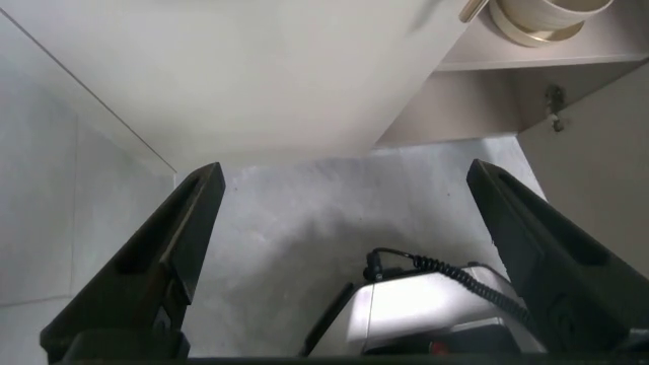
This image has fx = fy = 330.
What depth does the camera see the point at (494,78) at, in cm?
76.6 cm from the camera.
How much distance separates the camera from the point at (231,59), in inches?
12.2 in, roughly.
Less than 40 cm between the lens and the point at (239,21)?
Yes
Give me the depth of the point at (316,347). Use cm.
Roughly 51.0 cm.
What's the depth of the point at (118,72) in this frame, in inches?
Roughly 12.0 in from the viewpoint.
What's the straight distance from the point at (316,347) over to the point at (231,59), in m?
Somewhere around 0.427 m.
